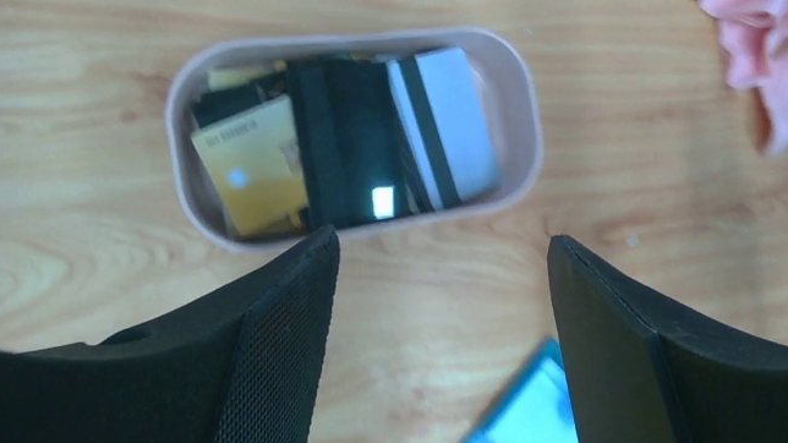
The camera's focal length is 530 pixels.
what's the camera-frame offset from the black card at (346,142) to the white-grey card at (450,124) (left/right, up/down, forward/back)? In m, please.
0.054 metres to the right, then 0.013 metres up, then 0.035 metres forward

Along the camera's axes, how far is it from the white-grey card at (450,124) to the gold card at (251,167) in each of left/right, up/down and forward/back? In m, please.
0.100 metres to the left, then 0.025 metres down, then 0.044 metres back

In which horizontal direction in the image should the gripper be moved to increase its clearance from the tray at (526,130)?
left

